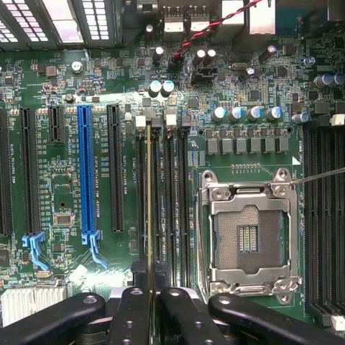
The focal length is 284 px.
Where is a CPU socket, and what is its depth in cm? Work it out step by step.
Position in the image: (248, 237)
Edges: (248, 182), (252, 295)
Apparent size = √((252 − 248)² + (295 − 182)²) = 113 px
Real size ≈ 8.3 cm
Distance from the camera = focal length × real size / apparent size = 284 × 8.3 / 113 = 20.9 cm
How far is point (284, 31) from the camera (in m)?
0.205
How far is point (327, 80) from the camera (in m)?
0.201
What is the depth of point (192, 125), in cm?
20.7
